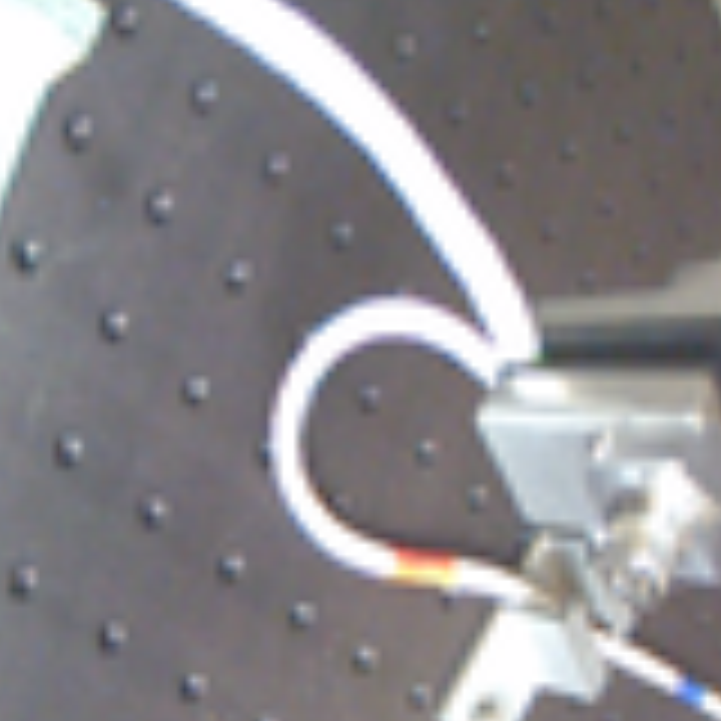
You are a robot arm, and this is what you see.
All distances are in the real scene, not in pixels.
Straight-line distance, the spot at (337, 491) to the spot at (67, 446): eight centimetres.
The depth of the spot at (67, 446) is twenty-one centimetres.
From where the picture was taken, the spot at (355, 491) is about twenty-six centimetres away.
The range from the camera to the spot at (410, 527) is twenty-eight centimetres.
Between the spot at (337, 491) and the spot at (563, 572), the more distant from the lens is the spot at (563, 572).
Of the spot at (410, 707) and the spot at (220, 94), the more distant from the viewpoint is the spot at (410, 707).
The vector from the spot at (355, 491) to the spot at (563, 572) has a length of nine centimetres.
The real-world distance between the spot at (220, 94) and the spot at (410, 707) is approximately fourteen centimetres.
